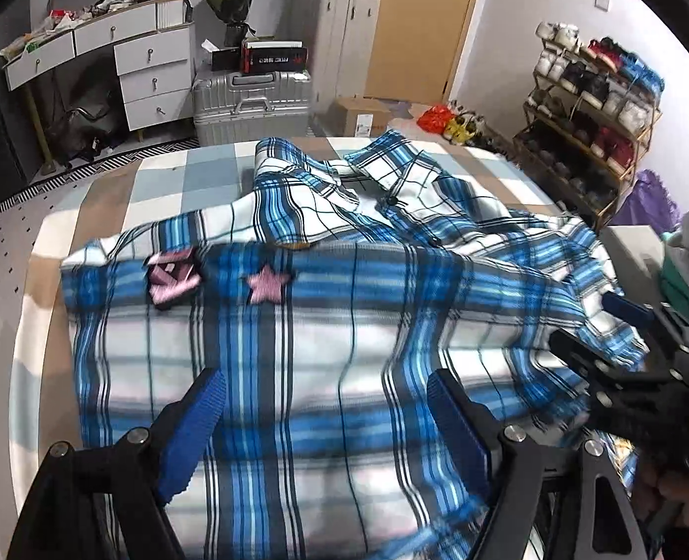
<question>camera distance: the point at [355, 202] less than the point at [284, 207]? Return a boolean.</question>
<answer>false</answer>
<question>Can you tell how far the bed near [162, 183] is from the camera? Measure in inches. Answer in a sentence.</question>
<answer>The bed near [162, 183] sits about 11.2 inches away.</answer>
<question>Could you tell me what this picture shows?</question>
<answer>A blue and white plaid shirt is spread out on a checked bed cover, with black gripper jaws in front and a shoe rack, suitcase and drawers in the background.</answer>
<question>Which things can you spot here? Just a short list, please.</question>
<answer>Plaid shirt, bed, suitcase, drawers, cardboard box, shoe rack, black grippers</answer>
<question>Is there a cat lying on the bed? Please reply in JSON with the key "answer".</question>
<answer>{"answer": "no"}</answer>
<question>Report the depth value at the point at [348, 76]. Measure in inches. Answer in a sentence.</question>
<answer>It's about 43.7 inches away.</answer>
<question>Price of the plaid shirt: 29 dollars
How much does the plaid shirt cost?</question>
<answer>The plaid shirt costs 29 dollars.</answer>
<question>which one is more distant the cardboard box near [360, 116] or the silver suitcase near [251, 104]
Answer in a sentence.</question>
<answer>The cardboard box is the farther one.</answer>
